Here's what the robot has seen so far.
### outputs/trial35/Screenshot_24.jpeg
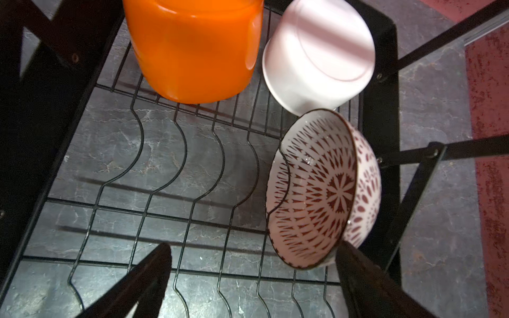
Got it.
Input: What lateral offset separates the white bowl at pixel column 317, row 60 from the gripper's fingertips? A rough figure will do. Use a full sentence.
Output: For the fingers to line up with the white bowl at pixel column 317, row 60, the hand should shift 6 centimeters right.
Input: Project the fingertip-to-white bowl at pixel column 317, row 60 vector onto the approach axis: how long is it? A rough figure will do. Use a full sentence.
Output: The fingertips would draw even with the white bowl at pixel column 317, row 60 after a forward move of 11 centimeters.
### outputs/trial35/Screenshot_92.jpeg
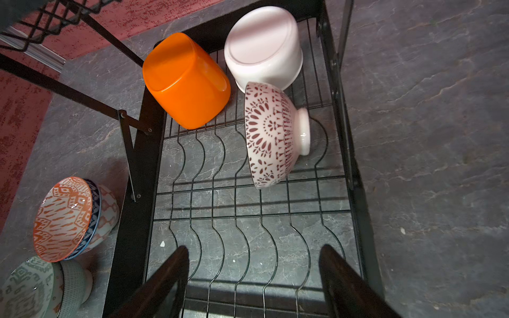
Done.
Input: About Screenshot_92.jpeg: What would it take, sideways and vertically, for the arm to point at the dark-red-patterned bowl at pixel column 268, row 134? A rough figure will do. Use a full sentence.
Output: To line the gripper up with the dark-red-patterned bowl at pixel column 268, row 134, it should move 2 centimeters right and 3 centimeters up.
